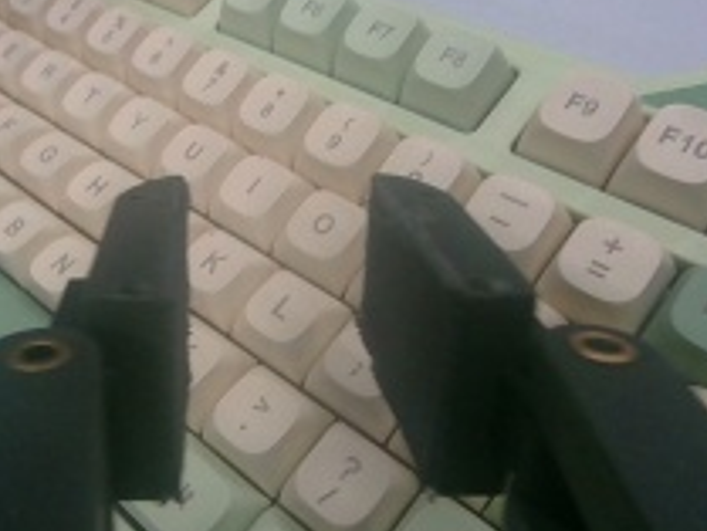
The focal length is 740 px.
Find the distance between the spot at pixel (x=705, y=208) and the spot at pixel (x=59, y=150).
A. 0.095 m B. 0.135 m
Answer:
B.
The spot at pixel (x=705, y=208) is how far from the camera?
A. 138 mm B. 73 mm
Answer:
A.
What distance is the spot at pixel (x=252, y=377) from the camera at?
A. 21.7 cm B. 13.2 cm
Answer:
B.
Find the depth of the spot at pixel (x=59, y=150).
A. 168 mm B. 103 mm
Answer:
A.
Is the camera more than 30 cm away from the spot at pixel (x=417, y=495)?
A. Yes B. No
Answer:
B.
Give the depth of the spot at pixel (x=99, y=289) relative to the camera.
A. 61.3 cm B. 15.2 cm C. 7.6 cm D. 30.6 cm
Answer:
C.
